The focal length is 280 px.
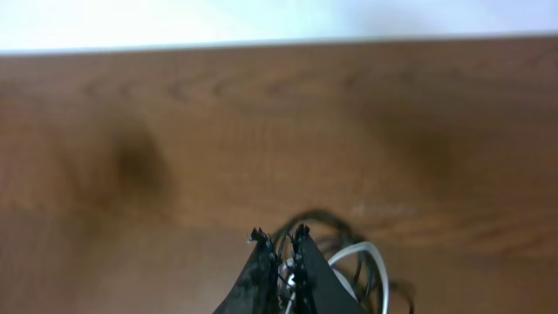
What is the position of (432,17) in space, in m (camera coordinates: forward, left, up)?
(0.457, -0.255, 0.226)

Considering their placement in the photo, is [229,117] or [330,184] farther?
[229,117]

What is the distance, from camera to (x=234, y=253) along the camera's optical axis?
417 millimetres

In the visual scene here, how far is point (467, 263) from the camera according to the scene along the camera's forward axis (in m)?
0.361

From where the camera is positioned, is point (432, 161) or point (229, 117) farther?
point (229, 117)

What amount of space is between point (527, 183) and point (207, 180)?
0.463 m

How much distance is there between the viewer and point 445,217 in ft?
1.263

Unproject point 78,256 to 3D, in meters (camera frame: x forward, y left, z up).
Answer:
(0.457, 0.322, -0.165)

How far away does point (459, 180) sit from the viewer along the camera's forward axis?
39.8 cm

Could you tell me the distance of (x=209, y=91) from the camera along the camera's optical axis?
0.531m

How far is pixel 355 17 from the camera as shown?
1.567 feet

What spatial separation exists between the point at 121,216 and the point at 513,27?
0.714 metres

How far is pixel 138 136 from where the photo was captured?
1.715 feet

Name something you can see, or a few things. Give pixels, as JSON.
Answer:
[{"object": "cables", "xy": [356, 248]}]

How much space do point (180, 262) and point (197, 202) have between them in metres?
0.092

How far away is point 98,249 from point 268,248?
1.584 feet

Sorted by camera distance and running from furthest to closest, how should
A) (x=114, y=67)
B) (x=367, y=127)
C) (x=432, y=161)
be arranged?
(x=114, y=67), (x=367, y=127), (x=432, y=161)

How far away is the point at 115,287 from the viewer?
0.428 m
